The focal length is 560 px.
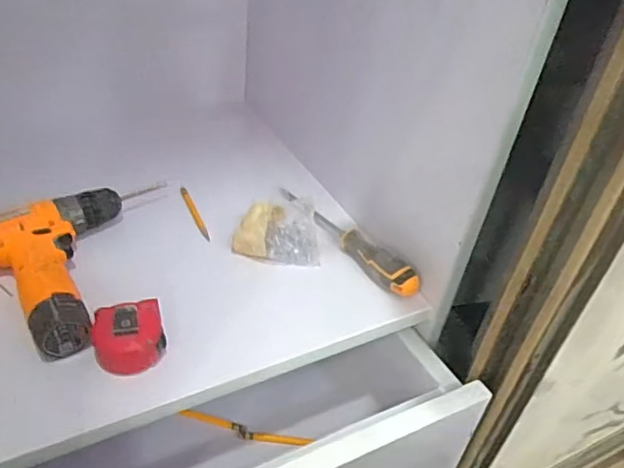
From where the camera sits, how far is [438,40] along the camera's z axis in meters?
0.54

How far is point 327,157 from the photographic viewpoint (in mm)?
743

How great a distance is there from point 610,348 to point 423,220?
26.7 cm

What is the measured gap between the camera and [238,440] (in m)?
0.65

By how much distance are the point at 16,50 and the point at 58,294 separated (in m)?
0.36

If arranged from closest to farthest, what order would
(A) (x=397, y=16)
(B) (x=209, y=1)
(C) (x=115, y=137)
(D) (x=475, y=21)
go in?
(D) (x=475, y=21)
(A) (x=397, y=16)
(C) (x=115, y=137)
(B) (x=209, y=1)

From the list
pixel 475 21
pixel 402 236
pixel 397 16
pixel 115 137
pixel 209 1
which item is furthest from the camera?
pixel 209 1

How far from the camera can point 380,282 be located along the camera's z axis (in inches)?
24.84

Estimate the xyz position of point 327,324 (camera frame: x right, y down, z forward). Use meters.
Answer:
(0.018, 0.113, 0.704)

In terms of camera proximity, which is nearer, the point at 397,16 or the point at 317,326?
the point at 397,16

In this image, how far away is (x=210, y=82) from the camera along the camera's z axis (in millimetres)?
851

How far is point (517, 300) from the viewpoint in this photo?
0.53 meters

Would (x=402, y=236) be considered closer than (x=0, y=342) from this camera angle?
No

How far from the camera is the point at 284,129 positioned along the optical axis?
32.10 inches

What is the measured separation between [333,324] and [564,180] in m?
0.34

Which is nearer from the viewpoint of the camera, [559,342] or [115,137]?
[559,342]

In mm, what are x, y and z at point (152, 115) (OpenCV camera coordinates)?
(-232, -173, 801)

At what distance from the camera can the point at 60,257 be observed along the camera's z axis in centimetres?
55.6

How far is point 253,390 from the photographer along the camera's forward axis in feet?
2.27

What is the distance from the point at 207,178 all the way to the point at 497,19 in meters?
0.41

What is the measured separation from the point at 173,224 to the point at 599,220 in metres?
0.44

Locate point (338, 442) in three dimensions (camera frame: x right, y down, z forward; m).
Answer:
(0.025, 0.200, 0.541)

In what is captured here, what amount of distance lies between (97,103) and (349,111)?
341 mm
